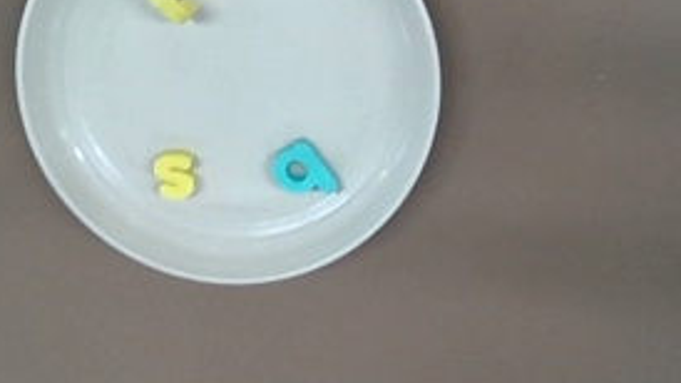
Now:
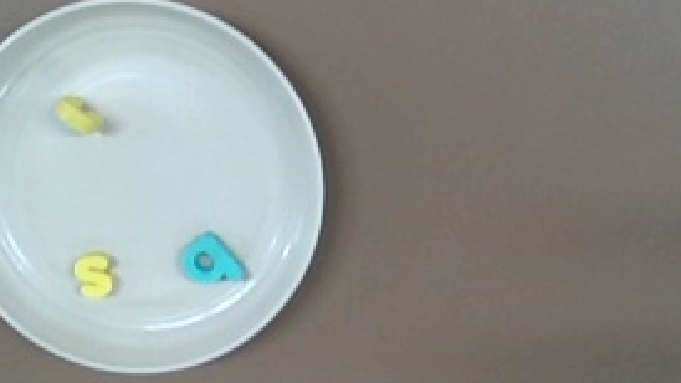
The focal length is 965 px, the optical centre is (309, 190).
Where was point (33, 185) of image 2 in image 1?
[114, 72]
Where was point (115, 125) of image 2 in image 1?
[210, 14]
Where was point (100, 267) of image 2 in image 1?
[182, 167]
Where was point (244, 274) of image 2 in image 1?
[339, 187]
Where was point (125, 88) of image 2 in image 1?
out of view
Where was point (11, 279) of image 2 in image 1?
[84, 172]
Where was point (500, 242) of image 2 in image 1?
[621, 174]
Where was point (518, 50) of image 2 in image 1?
out of view
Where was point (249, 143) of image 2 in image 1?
[358, 44]
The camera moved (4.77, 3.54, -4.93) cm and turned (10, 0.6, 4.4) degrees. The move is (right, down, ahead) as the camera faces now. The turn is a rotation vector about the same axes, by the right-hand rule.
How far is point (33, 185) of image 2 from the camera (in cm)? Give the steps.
Match in image 1: (114, 72)
Lens distortion: small
Corrected for the turn = (114, 72) rotated by (-10, -0.6, -4.4) degrees = (102, 256)
Disparity in y = 256 - 185 = 71 px
Pixels from centre = 256 - 190 = 66 px
Depth = (focal length * move down - pixels from centre * move ahead) / disparity = (965 * 3.54 - 66 * (-4.93)) / 71 = (3416.1 - (-325.38)) / 71 = 3741.48 / 71 = 52.7 cm
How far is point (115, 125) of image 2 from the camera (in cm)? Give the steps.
Match in image 1: (210, 14)
Lens distortion: small
Corrected for the turn = (210, 14) rotated by (-10, -0.6, -4.4) degrees = (195, 192)
Disparity in x = 195 - 115 = 80 px
Pixels from centre = 195 - 309 = -114 px
Depth = (focal length * move right - pixels from centre * move ahead) / disparity = (965 * 4.77 - (-114) * (-4.93)) / 80 = (4603.05 - 562.02) / 80 = 4041.03 / 80 = 50.5 cm
